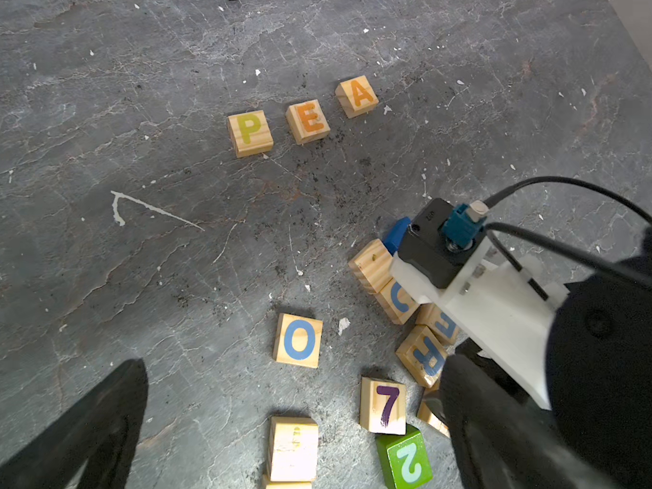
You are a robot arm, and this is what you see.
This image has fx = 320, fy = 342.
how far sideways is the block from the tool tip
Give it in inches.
right 2.3 inches
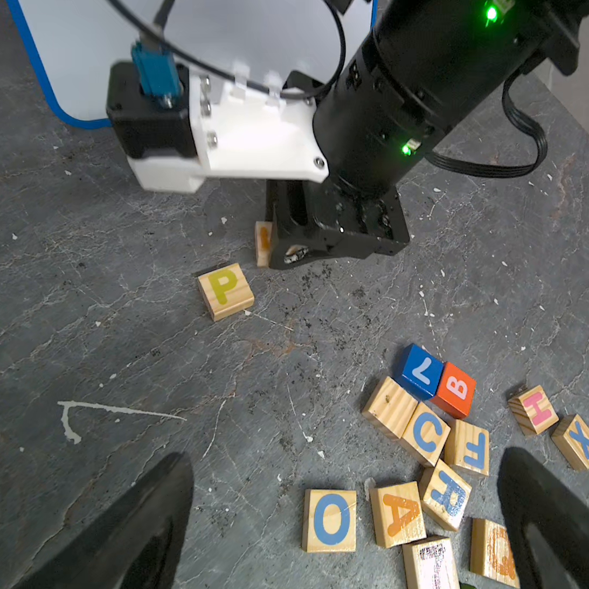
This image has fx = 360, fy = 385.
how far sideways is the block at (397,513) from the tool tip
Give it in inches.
right 1.3 inches
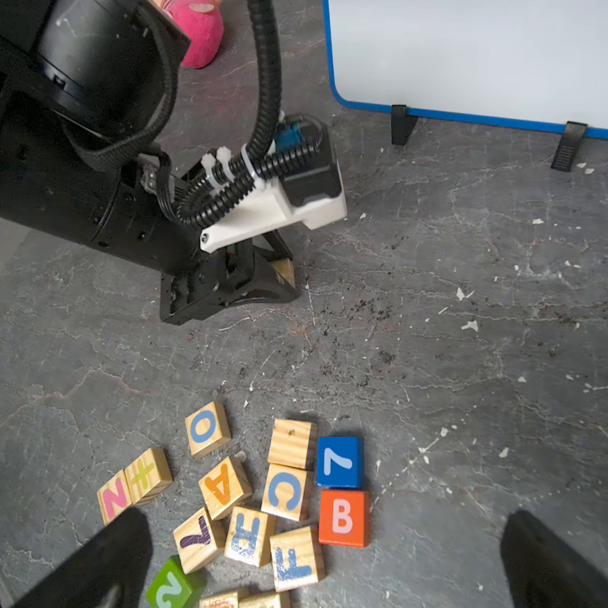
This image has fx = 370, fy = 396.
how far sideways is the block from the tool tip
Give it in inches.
left 3.1 inches
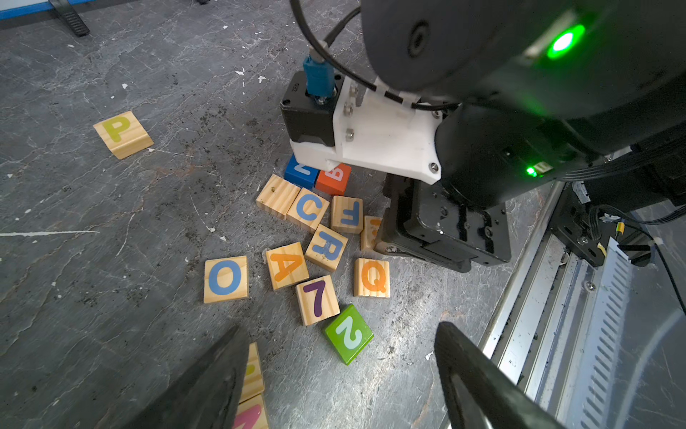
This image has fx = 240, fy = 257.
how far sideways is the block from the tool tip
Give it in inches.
left 1.8 inches
